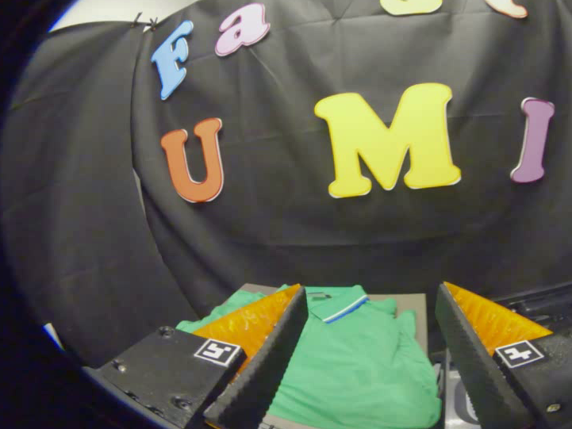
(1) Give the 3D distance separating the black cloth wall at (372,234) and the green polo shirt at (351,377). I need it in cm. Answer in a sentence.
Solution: distance from the black cloth wall at (372,234) to the green polo shirt at (351,377) is roughly 53.7 cm
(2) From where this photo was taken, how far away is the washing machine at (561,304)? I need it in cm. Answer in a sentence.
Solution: The distance from the camera to the washing machine at (561,304) is 21.8 cm.
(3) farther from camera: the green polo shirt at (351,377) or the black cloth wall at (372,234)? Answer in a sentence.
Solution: Out of the green polo shirt at (351,377) and the black cloth wall at (372,234), the one further from the camera is the black cloth wall.
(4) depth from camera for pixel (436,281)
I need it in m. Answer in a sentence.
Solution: Pixel (436,281) has a depth from the camera of 0.728 m.
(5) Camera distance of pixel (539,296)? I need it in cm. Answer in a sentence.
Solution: The z-distance from the camera to pixel (539,296) is 24.7 cm.
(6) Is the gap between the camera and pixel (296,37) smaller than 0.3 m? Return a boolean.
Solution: false
